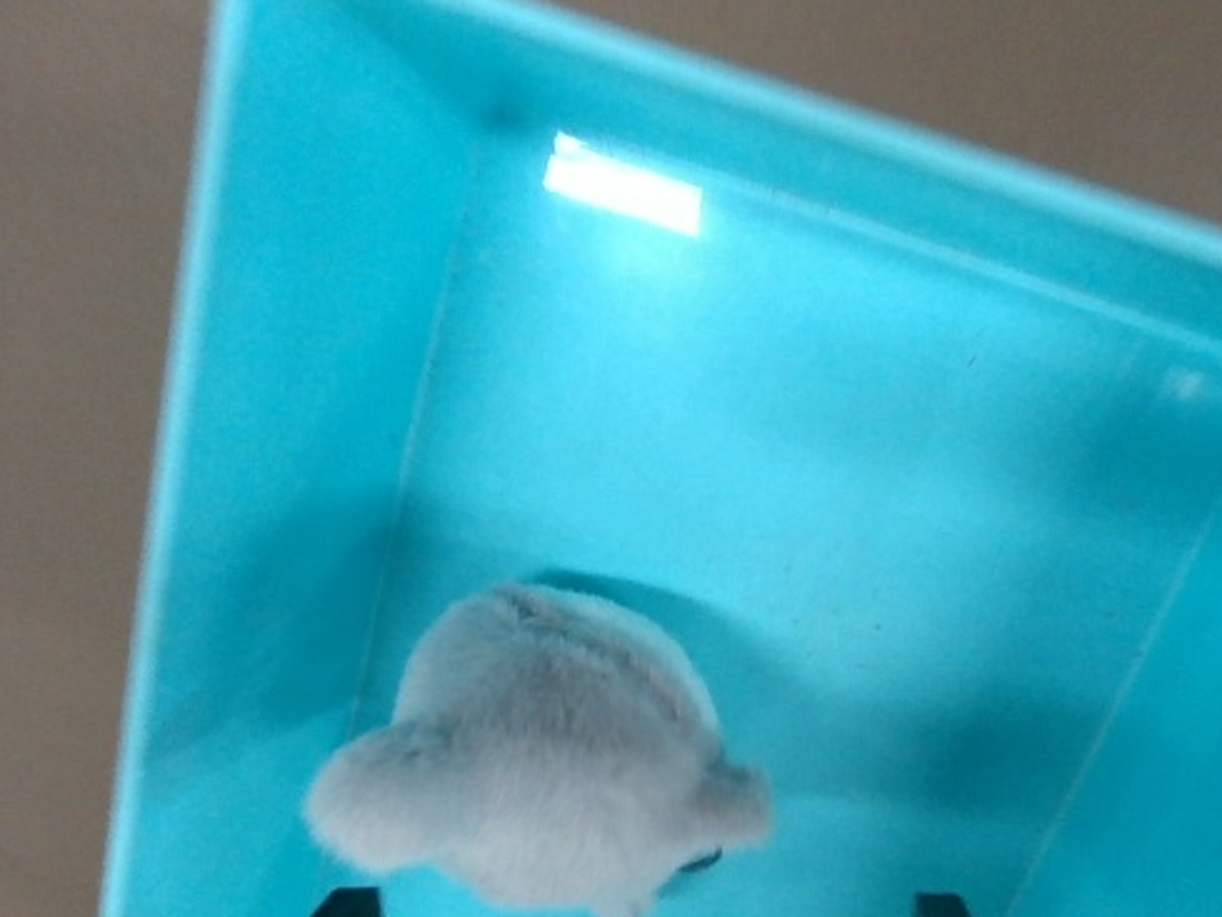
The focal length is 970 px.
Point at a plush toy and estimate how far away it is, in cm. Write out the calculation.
Location: (546, 765)
Edges: (513, 907), (595, 598)
Apparent size = √((595 - 513)² + (907 - 598)²) = 320 px
Real size ≈ 7.3 cm
Depth = focal length · real size / apparent size = 970 · 7.3 / 320 = 22.1 cm
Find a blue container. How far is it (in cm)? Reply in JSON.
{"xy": [1058, 515], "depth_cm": 26.5}
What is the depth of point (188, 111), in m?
0.26
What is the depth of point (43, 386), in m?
0.28
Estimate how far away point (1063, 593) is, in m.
0.27
